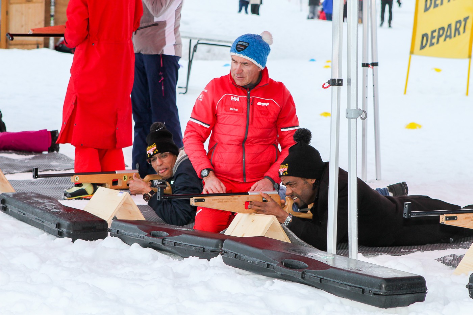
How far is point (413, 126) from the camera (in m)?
15.312
